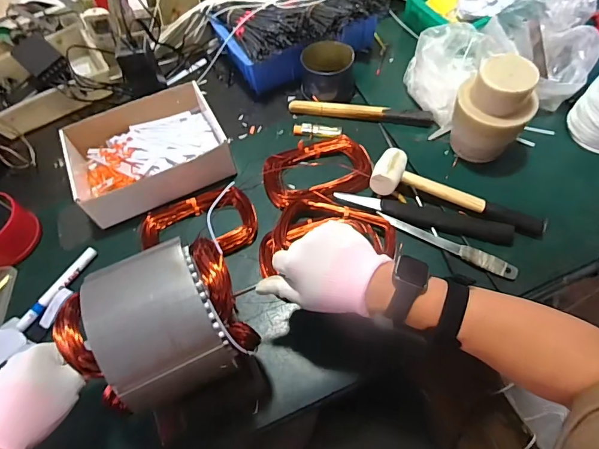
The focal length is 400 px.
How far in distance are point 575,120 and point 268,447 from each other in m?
0.759

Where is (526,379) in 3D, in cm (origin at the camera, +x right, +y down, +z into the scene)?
(21.5, 14.7, 37.5)

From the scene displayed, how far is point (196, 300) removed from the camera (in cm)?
36.9

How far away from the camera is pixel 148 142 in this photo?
2.294ft

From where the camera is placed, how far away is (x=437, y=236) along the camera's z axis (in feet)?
1.971

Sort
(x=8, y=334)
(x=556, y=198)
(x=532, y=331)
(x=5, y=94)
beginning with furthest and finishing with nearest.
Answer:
(x=5, y=94) > (x=556, y=198) > (x=8, y=334) > (x=532, y=331)

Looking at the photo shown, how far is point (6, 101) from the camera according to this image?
0.803 m

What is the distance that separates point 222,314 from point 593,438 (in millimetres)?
317

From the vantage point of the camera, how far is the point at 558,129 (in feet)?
2.304

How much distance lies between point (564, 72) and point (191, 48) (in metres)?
0.733

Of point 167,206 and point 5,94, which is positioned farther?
point 5,94

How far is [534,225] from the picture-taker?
0.591 metres

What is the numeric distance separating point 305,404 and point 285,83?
22.85 inches

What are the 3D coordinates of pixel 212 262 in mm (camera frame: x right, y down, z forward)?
(-88, 38, 400)

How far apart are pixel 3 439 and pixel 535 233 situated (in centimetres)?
69.4

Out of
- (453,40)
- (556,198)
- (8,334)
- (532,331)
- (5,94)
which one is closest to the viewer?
(532,331)

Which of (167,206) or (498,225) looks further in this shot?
(167,206)

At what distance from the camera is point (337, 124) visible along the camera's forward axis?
727 millimetres

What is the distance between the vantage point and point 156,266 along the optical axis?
0.387m

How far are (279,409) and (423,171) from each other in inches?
17.38

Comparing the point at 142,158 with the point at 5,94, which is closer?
the point at 142,158

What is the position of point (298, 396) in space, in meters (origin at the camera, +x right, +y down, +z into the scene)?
(-0.001, 0.222, 0.512)

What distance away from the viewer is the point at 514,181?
0.646m
